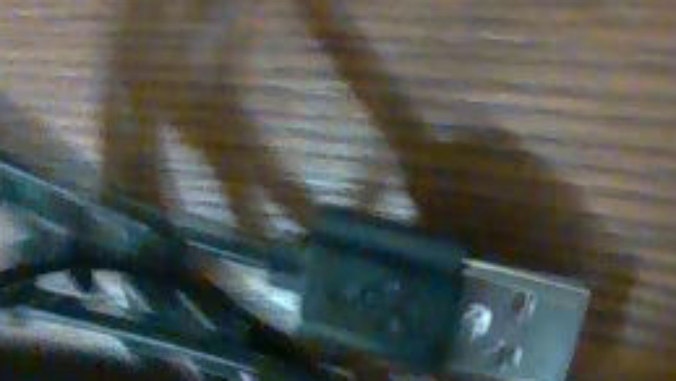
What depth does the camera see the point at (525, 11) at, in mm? 83 millimetres
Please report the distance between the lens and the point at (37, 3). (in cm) 12.3 centimetres
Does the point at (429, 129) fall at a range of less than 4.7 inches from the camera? Yes
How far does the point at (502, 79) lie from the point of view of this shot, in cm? 8.5 centimetres
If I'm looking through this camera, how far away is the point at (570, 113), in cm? 8.2 centimetres
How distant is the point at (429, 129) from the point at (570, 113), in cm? 1.6 centimetres
